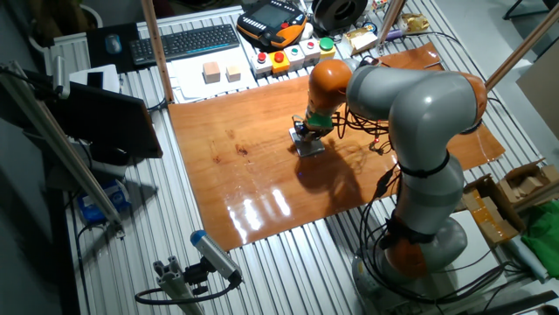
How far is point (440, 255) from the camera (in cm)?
95.1
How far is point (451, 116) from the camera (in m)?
0.766
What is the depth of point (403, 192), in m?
0.940
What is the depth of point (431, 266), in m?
0.951
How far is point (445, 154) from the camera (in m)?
0.824
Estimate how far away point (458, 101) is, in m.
0.769
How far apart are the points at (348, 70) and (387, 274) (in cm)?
55.9
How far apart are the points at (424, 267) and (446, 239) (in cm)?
9.2
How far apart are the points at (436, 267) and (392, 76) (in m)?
0.467
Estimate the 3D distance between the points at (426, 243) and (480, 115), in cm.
31.6
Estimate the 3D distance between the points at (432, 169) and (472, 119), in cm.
12.6
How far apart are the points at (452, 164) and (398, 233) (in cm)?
21.3
